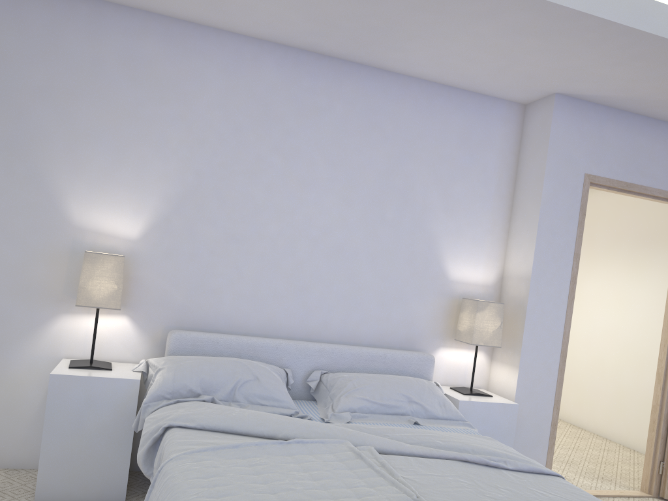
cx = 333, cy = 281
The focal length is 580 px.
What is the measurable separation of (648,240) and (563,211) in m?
2.28

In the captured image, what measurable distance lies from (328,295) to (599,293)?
3.60m

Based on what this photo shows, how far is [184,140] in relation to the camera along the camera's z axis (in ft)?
10.5

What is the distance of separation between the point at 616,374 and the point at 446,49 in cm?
383

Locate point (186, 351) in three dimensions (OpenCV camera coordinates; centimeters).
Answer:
(-79, 37, 309)

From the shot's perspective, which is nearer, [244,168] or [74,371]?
[74,371]

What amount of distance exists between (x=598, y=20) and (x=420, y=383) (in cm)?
198

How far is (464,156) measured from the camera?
371cm

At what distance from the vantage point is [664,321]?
3.97 meters

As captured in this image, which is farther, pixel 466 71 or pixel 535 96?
pixel 535 96

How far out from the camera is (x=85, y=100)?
3.04m

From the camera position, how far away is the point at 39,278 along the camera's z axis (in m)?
3.02

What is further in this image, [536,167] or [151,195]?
[536,167]

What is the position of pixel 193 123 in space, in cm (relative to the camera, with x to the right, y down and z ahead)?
(-78, -88, 321)

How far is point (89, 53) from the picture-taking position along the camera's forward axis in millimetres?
3034

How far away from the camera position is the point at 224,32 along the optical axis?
3.23 metres

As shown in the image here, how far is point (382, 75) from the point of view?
3.52 metres

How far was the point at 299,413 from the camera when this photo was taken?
2937mm

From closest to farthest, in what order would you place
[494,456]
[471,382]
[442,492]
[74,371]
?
[442,492] → [494,456] → [74,371] → [471,382]

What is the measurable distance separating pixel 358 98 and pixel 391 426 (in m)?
1.96

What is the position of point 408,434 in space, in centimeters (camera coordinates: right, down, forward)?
(33, 68, 256)

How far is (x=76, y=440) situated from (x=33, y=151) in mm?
1478

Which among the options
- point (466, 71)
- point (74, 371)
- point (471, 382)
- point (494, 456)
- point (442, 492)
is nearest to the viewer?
point (442, 492)
